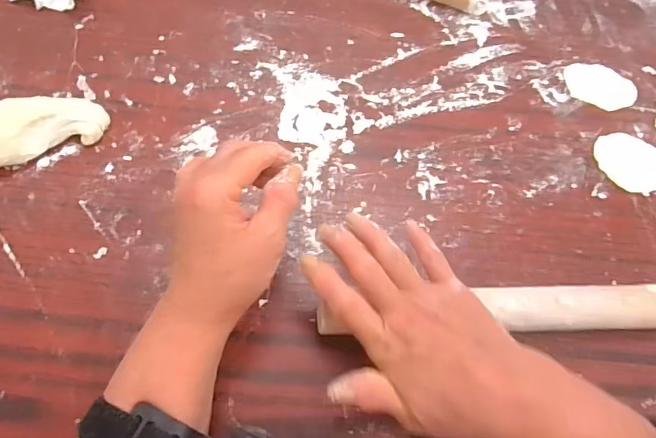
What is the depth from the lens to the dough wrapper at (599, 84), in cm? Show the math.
Edge pixels: (562, 71), (637, 99)
Actual size across the line of sight ≈ 7.7 cm
Size in pixels = √((637 − 562)² + (99 − 71)²) = 80 px
Focal length ≈ 470 px
Distance = focal length × actual size / size in pixels = 470 × 7.7 / 80 = 45.2 cm
